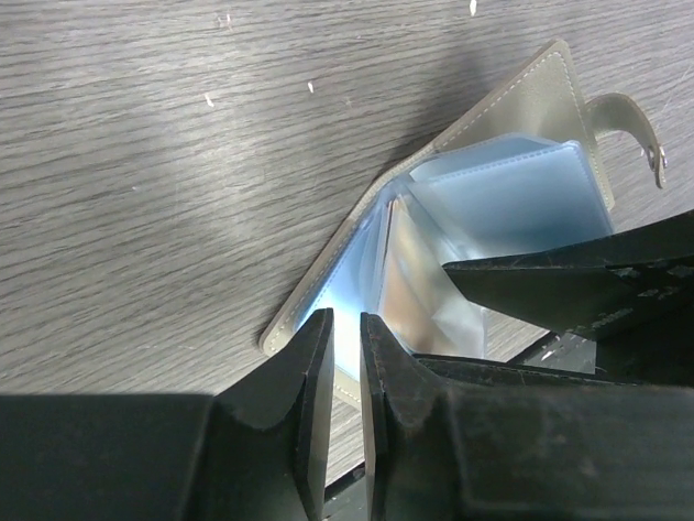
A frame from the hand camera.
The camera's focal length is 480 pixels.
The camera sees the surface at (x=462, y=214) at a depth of 18.0 centimeters.
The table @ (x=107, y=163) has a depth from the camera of 12.8 centimeters.
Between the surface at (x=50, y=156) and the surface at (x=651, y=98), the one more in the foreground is the surface at (x=50, y=156).
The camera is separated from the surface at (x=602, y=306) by 17.4 centimeters.
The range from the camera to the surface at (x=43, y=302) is 12.8 centimeters.
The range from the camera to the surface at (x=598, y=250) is 16.2 centimeters.
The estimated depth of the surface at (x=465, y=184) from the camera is 16.9 centimeters.
